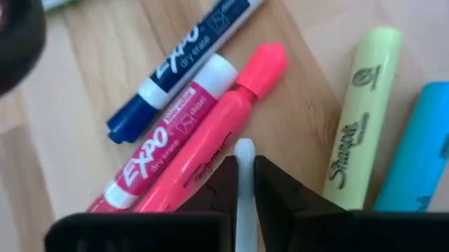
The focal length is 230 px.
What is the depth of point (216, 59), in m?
0.117
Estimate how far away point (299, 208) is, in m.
0.060
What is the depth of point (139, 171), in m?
0.115
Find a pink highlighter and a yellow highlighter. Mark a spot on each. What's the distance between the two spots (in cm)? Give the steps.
Pink highlighter: pixel (187, 172), depth ≈ 11.2 cm
Yellow highlighter: pixel (374, 66), depth ≈ 10.5 cm
Gap in the image plane ≈ 10.2 cm
Depth gap = 11.2 − 10.5 = 0.7 cm
Distance = √(gap in the image plane² + depth gap²) = √(10.2² + 0.7²) = 10.2 cm
